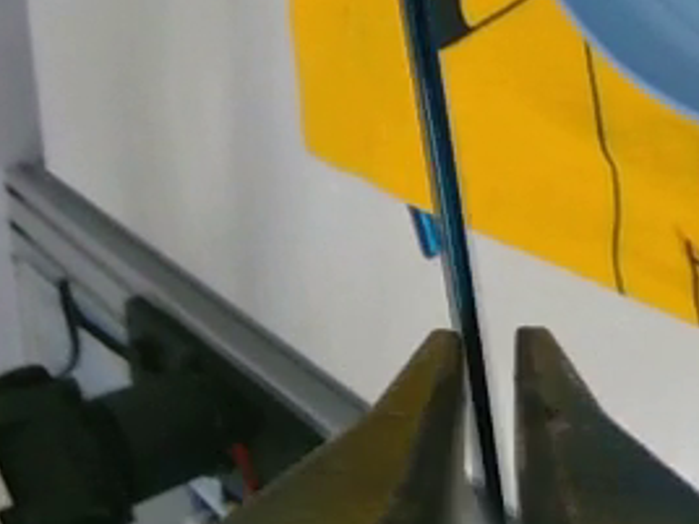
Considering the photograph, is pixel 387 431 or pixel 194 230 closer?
pixel 387 431

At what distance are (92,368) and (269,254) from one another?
11.44 inches

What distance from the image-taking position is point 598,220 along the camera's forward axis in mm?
327

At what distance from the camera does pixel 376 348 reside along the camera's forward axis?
462 millimetres

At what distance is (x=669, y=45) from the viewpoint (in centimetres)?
26.5

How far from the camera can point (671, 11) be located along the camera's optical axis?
0.877 feet

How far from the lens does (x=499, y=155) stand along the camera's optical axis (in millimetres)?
358

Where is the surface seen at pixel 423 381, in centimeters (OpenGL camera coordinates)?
(0.9, -1.4, -12.2)

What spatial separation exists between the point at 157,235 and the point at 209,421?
0.117 metres

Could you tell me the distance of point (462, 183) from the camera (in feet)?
1.239

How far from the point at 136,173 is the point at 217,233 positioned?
0.090 metres

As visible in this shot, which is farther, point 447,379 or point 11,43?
point 11,43

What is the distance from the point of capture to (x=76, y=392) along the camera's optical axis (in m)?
0.546

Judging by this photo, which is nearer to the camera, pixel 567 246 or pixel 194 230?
pixel 567 246

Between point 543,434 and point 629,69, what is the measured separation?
0.186m

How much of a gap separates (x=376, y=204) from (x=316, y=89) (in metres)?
0.056

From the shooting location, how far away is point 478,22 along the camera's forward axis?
0.346m

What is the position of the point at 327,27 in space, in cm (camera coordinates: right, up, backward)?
(-0.8, 9.6, -42.0)

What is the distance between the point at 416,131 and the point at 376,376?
0.418 ft

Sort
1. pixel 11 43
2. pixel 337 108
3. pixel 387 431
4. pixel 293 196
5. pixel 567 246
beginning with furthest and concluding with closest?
pixel 11 43, pixel 293 196, pixel 337 108, pixel 567 246, pixel 387 431

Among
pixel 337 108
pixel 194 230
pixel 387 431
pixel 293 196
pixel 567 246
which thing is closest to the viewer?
pixel 387 431

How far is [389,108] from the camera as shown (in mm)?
401

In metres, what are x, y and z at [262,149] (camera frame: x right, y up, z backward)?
(-0.040, 0.054, -0.495)
